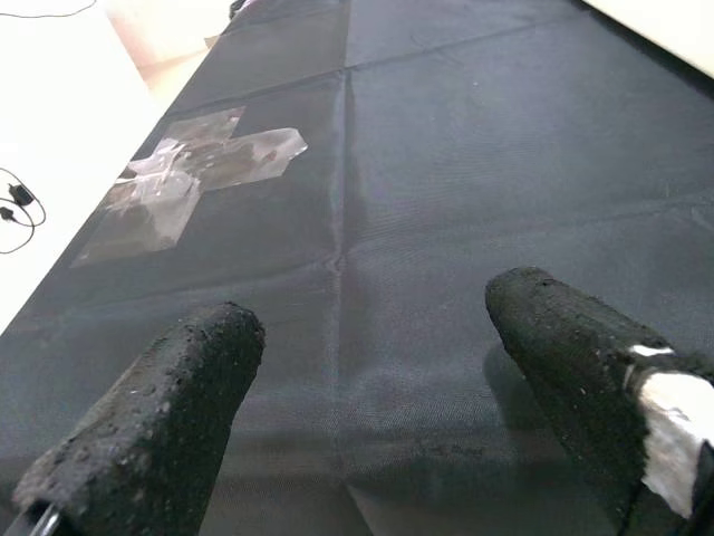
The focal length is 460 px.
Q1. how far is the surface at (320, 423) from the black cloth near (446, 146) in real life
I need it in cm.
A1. 14.5 centimeters

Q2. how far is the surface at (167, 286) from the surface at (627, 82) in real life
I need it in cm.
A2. 23.7 centimeters

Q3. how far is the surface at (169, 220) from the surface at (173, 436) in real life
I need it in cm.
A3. 20.1 centimeters

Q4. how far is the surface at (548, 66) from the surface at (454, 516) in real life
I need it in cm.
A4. 23.7 centimeters

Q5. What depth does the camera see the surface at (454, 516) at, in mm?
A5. 114 millimeters

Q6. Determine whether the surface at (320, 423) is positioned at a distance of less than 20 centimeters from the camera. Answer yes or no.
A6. yes

